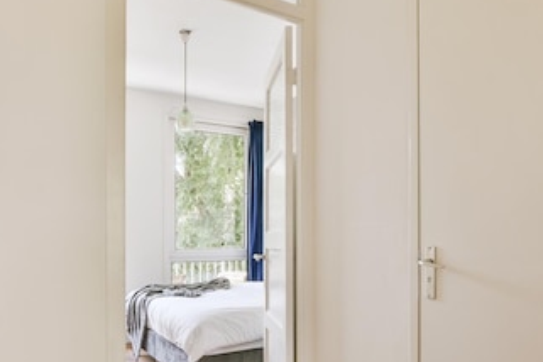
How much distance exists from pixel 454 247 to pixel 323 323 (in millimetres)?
795

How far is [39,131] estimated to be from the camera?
5.58 feet

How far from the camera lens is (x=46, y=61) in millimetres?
1737

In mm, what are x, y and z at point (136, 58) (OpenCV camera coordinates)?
(-1175, -1052, 4666)

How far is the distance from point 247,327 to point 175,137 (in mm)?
3067

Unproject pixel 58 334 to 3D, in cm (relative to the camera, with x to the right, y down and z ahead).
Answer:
(-70, 52, 165)

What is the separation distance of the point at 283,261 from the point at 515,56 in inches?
50.9

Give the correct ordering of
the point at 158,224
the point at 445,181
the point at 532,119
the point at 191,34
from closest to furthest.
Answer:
the point at 532,119 → the point at 445,181 → the point at 191,34 → the point at 158,224

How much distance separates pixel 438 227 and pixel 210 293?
2918mm

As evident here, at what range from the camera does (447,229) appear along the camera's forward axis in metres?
1.51

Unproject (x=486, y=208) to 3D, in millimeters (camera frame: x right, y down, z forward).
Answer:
(627, 83, 1388)

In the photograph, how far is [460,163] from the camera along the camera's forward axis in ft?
4.89

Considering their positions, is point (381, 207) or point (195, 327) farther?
point (195, 327)

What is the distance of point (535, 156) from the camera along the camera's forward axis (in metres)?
1.27

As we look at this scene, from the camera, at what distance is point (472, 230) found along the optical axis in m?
1.42

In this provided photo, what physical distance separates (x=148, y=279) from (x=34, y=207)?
4037 millimetres

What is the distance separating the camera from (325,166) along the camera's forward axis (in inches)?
84.0

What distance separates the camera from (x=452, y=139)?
1528 millimetres

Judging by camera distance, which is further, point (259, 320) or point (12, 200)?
point (259, 320)

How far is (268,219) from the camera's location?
278 cm

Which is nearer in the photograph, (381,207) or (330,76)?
(381,207)

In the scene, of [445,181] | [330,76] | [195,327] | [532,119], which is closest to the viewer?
[532,119]

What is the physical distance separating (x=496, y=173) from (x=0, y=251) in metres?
1.53
